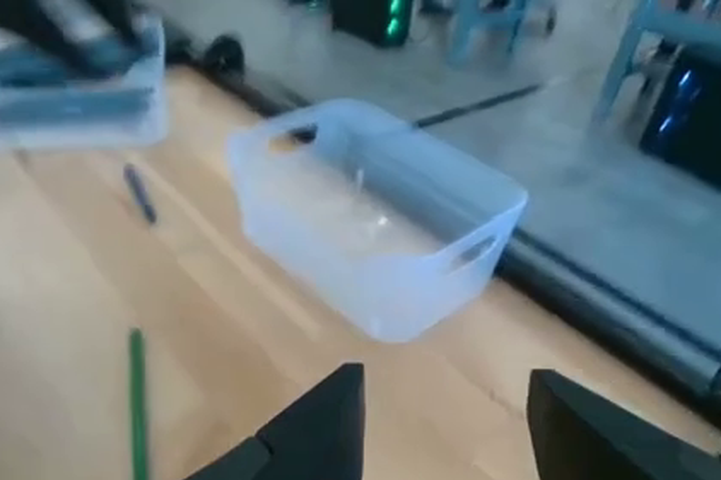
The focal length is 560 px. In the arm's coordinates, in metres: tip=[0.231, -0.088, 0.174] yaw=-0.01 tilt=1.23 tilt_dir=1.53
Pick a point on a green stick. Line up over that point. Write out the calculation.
Green stick: at (139, 403)
Where the gripper would land: below the image
Gap right in the image ≈ -0.139 m
Gap up in the image ≈ 0.135 m
Image right, in the arm's axes = (cos(yaw), sin(yaw)) = (cos(-0.01), sin(-0.01)) = (1.000, -0.010)
Image up, in the arm's axes = (-sin(yaw), cos(yaw)) = (0.010, 1.000)
Move = gap right * image right + gap up * image up = -0.139 * (1.000, -0.010) + 0.135 * (0.010, 1.000) = (-0.138, 0.136) m
New position = tip + move = (0.231, -0.088) + (-0.138, 0.136) = (0.093, 0.048) m
Length of the move = sqrt((-0.138)^2 + 0.136^2) = 0.194 m
Lined up already (within 0.02 m)? 0.194 >= 0.02, so no
